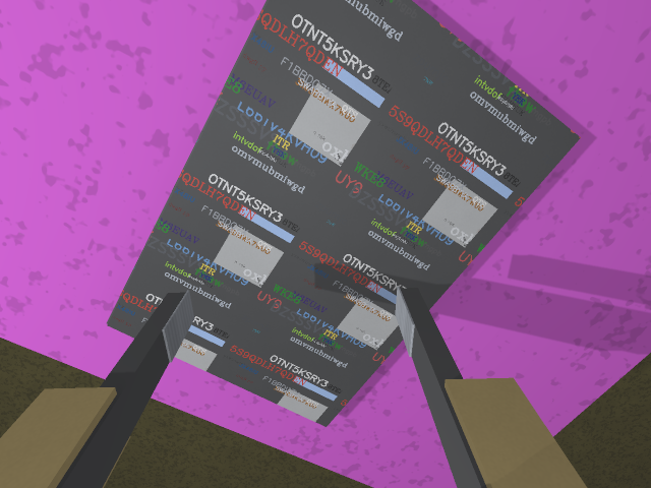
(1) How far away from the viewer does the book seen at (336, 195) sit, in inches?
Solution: ~6.5 in
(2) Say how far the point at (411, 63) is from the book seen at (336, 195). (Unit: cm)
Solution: ~6.1 cm
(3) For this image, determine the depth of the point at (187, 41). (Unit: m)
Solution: ~0.152 m
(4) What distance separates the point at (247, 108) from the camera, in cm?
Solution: ~15.1 cm
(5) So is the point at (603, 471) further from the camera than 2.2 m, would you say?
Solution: nope
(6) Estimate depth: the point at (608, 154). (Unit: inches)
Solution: ~6.7 in
